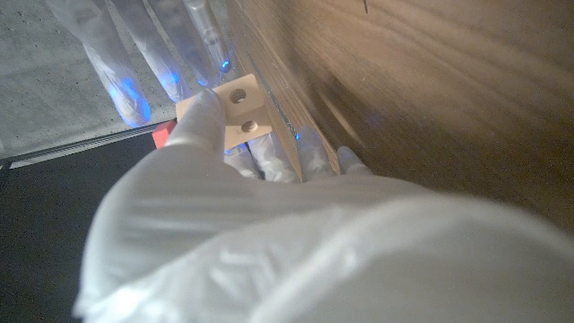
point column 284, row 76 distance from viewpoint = 30.5 cm
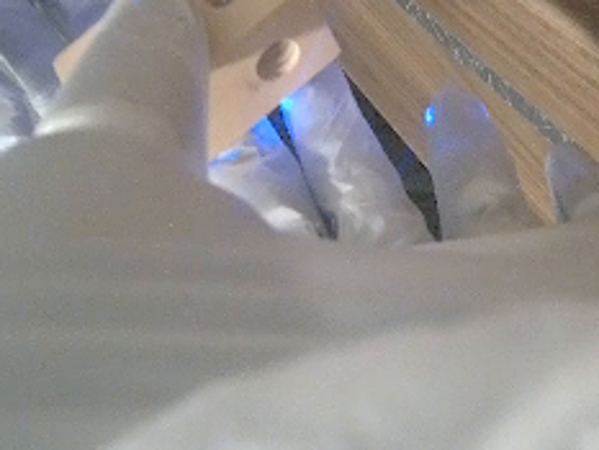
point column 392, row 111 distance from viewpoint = 61.6 cm
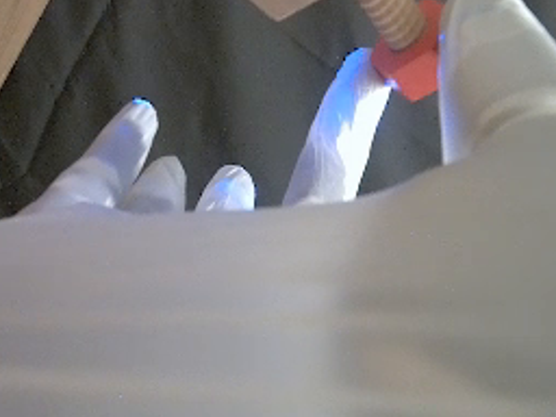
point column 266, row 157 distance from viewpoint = 57.0 cm
